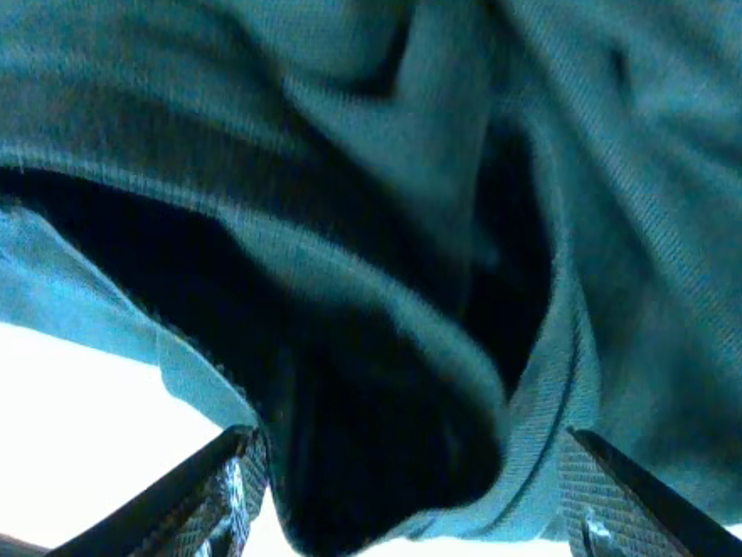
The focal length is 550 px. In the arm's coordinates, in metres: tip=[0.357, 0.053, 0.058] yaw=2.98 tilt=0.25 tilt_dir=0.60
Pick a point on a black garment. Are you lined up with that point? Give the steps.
Black garment: pixel (519, 194)
Where the gripper would land: (442, 307)
Error right in the image ~ 0.014 m
Error up in the image ~ 0.025 m
Image right, in the arm's axes = (cos(yaw), sin(yaw)) = (cos(2.98), sin(2.98)) = (-0.987, 0.161)
Image up, in the arm's axes = (-sin(yaw), cos(yaw)) = (-0.161, -0.987)
Move = error right * image right + error up * image up = 0.014 * (-0.987, 0.161) + 0.025 * (-0.161, -0.987) = (-0.018, -0.022) m
New position = tip + move = (0.357, 0.053) + (-0.018, -0.022) = (0.339, 0.031) m
Length of the move = sqrt((-0.018)**2 + (-0.022)**2) = 0.028 m
Lined up (within 0.02 m)? 0.028 >= 0.02, so no
